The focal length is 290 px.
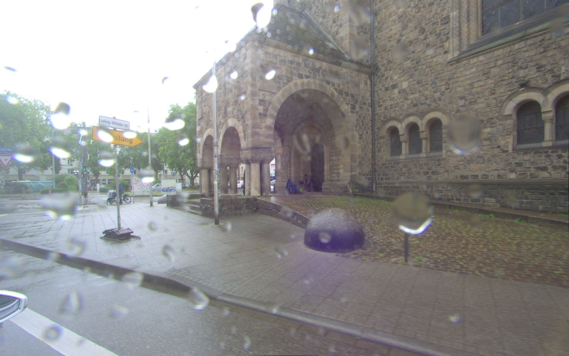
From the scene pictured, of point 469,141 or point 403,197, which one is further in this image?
point 403,197

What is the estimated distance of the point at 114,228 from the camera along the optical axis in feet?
29.3

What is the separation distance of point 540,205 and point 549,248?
529 cm

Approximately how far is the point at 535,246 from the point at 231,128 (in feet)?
36.7

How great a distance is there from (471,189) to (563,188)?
2.62 meters

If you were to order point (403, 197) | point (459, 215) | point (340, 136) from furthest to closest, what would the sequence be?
point (340, 136)
point (403, 197)
point (459, 215)

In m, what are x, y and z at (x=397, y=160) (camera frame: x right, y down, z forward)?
(5.44, -1.08, 14.08)

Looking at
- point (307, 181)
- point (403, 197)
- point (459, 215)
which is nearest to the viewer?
point (459, 215)

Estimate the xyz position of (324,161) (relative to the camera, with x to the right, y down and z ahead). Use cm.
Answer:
(217, -113, 1591)

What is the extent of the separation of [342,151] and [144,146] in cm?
965

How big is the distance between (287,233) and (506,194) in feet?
27.5

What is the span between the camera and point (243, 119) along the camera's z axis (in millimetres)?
11939

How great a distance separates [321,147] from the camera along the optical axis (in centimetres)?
1842

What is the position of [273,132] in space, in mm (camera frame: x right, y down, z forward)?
(-446, -1985, 11884)

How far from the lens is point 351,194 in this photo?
46.4ft

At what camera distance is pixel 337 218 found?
5823mm

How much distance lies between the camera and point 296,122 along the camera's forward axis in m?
17.3

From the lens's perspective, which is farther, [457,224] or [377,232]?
[457,224]

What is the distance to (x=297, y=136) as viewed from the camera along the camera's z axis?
17958 millimetres

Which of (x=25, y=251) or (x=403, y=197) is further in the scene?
(x=403, y=197)

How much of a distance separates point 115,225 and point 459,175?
12775mm

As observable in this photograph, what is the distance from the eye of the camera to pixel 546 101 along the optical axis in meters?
9.47

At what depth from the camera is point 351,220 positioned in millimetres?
5850
